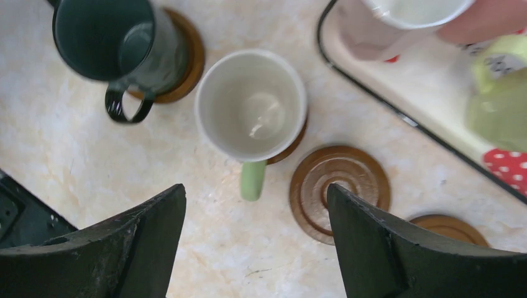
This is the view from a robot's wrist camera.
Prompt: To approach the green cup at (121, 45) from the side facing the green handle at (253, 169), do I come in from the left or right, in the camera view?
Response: right

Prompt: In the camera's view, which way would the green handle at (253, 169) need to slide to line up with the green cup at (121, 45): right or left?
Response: left

